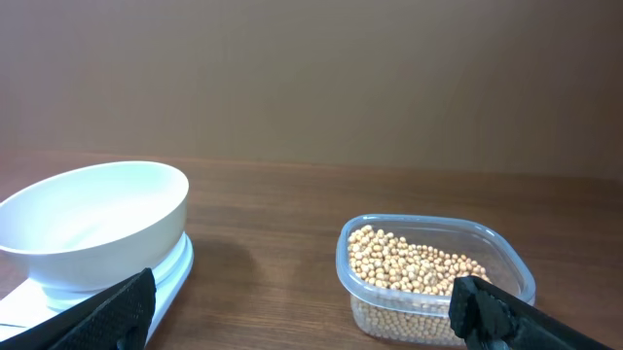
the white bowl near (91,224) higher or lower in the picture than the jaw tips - higher
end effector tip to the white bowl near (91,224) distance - 0.358m
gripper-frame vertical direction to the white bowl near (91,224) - down
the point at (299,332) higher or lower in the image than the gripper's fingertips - lower
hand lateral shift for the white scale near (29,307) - 0.252m left
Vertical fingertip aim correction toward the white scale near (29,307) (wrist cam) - down
